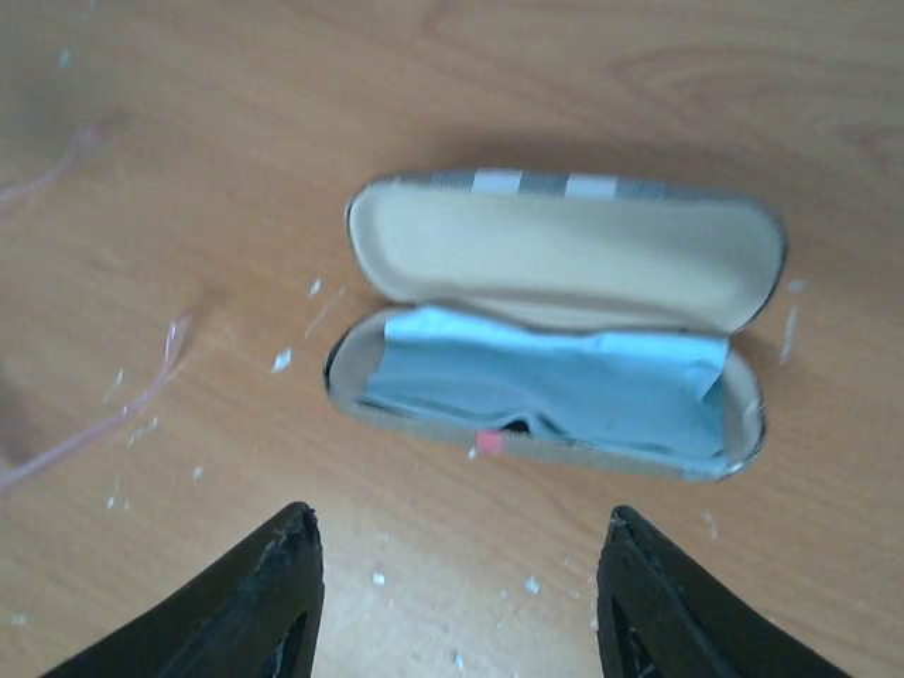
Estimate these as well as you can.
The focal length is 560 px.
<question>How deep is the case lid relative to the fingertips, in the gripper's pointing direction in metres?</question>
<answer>Approximately 0.142 m.</answer>
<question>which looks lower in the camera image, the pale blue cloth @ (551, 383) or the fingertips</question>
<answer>The fingertips.</answer>
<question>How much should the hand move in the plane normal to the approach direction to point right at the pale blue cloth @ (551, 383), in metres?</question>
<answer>0.036 m right, then 0.045 m down.</answer>
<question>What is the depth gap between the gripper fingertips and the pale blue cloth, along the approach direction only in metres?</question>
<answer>Approximately 0.117 m.</answer>
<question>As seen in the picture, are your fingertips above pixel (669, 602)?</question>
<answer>Yes.</answer>
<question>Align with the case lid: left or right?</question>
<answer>Right.</answer>
